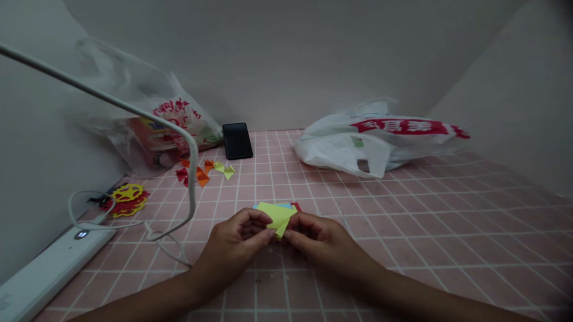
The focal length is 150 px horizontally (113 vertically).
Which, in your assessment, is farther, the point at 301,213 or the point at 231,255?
the point at 301,213

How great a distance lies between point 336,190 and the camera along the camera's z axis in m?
0.35

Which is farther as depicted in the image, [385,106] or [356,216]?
[385,106]

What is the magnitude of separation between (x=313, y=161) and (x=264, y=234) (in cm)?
18.9

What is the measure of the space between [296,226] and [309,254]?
0.168ft

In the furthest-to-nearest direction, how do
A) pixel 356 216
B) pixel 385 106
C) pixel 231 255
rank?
1. pixel 385 106
2. pixel 356 216
3. pixel 231 255

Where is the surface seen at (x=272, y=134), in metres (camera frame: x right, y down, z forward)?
(-0.052, -0.128, 0.553)

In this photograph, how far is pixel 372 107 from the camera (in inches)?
20.68

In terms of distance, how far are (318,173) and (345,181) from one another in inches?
2.51

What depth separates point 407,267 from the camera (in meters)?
0.23

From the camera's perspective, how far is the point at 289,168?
0.40 meters

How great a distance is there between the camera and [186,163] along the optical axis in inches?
14.71

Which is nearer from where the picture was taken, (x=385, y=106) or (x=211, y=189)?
(x=211, y=189)

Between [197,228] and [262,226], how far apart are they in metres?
0.13

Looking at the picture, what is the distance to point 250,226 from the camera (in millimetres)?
215

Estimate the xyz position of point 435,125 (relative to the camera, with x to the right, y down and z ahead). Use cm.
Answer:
(26.8, -8.4, 34.0)

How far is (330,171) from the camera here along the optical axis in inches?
15.78

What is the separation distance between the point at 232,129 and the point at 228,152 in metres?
0.10

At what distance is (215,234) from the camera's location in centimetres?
16.4

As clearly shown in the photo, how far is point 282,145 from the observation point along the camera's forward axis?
19.04 inches

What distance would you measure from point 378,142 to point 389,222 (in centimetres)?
19.5

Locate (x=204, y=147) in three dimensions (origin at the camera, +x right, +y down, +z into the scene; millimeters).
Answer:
(-254, -55, 433)

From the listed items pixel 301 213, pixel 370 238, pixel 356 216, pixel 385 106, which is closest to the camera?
pixel 301 213
